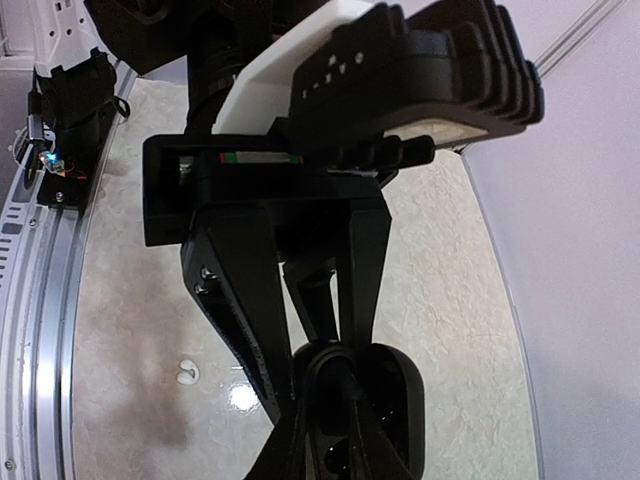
The surface at (x=218, y=128) — depth?
0.107 m.
what depth is the surface at (x=452, y=293) at
0.538 m.
How far into the scene is the surface at (x=188, y=464), counting from the camera?
0.278 m.
Taking the surface at (x=457, y=72) as the reference, how far behind it is the surface at (x=607, y=132) in depth?
0.402 m.
Identify whichever of the surface at (x=209, y=97) and the surface at (x=36, y=196) lies farther from the camera.
The surface at (x=36, y=196).
